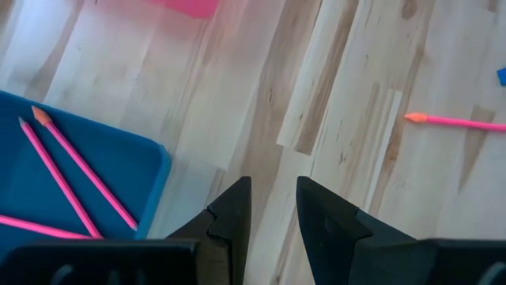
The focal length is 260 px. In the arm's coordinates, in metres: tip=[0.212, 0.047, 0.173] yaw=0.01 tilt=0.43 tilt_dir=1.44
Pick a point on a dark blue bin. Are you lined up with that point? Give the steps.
Dark blue bin: at (129, 161)
Where the gripper would land: (254, 174)
Gap right in the image ≈ -0.143 m
Gap up in the image ≈ 0.016 m
Image right, in the arm's axes = (cos(yaw), sin(yaw)) = (cos(0.01), sin(0.01)) = (1.000, 0.010)
Image up, in the arm's axes = (-sin(yaw), cos(yaw)) = (-0.010, 1.000)
Move = gap right × image right + gap up × image up = -0.143 × (1.000, 0.010) + 0.016 × (-0.010, 1.000) = (-0.143, 0.015) m
Target = tip + move = (0.212, 0.047) + (-0.143, 0.015) = (0.069, 0.062) m
Length of the move = √((-0.143)² + 0.015²) = 0.144 m
Lined up (within 0.02 m)? 0.144 ≥ 0.02, so no
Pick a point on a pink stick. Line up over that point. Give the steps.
Pink stick: at (111, 199)
Where the gripper would land: (254, 174)
Gap right in the image ≈ -0.159 m
Gap up in the image ≈ -0.026 m
Image right, in the arm's axes = (cos(yaw), sin(yaw)) = (cos(0.01), sin(0.01)) = (1.000, 0.010)
Image up, in the arm's axes = (-sin(yaw), cos(yaw)) = (-0.010, 1.000)
Move = gap right × image right + gap up × image up = -0.159 × (1.000, 0.010) + (-0.026) × (-0.010, 1.000) = (-0.159, -0.028) m
Target = tip + move = (0.212, 0.047) + (-0.159, -0.028) = (0.053, 0.019) m
Length of the move = √((-0.159)² + (-0.028)²) = 0.161 m
Already lined up (within 0.02 m)? 0.161 ≥ 0.02, so no
